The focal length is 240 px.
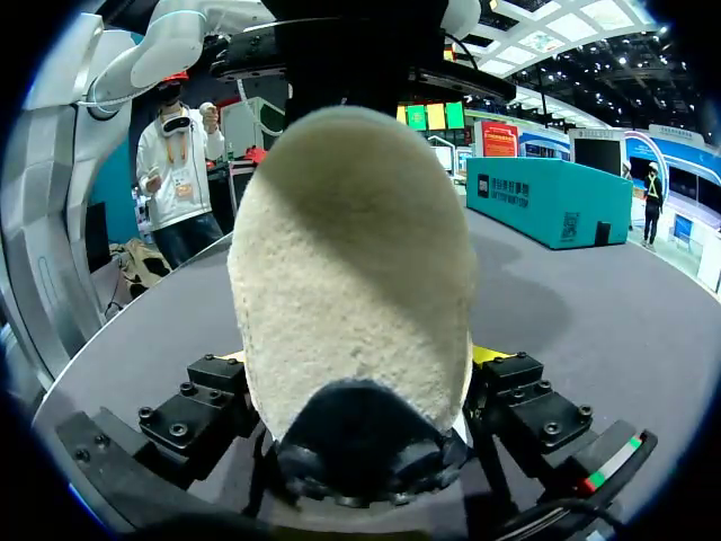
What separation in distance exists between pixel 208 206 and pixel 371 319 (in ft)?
4.455

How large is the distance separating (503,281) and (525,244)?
0.519ft

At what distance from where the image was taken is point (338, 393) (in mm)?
48

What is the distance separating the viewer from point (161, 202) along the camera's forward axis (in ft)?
2.713

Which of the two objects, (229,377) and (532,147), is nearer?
(229,377)

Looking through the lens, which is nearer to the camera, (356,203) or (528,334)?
(356,203)

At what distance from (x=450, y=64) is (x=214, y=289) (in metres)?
0.303

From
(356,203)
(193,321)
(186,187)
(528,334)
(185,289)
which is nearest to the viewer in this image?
(356,203)

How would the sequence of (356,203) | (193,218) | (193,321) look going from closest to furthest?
(356,203) → (193,321) → (193,218)

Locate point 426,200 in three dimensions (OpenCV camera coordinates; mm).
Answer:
(15, -14, 53)

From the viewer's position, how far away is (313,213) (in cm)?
5.2

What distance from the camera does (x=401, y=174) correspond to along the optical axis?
52 millimetres

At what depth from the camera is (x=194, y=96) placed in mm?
3000

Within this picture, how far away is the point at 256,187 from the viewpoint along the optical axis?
0.175 ft

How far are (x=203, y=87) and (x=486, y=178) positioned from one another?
5.540 meters

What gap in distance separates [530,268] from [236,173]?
6.852 ft

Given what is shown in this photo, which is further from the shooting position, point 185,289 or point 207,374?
point 185,289

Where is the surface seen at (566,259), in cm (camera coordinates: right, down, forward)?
(29.1, -0.1, 25.1)

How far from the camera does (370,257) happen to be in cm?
5.2

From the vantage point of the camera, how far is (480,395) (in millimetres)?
69

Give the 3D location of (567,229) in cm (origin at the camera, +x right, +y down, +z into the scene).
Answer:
(31.8, -4.8, 26.9)

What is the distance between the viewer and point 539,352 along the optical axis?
0.123 metres
